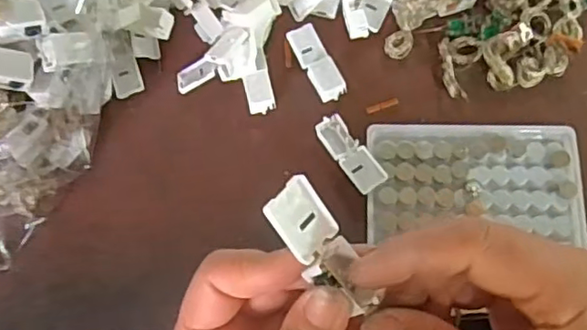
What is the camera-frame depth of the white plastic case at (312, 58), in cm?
41.6
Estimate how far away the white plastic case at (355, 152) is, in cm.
39.4
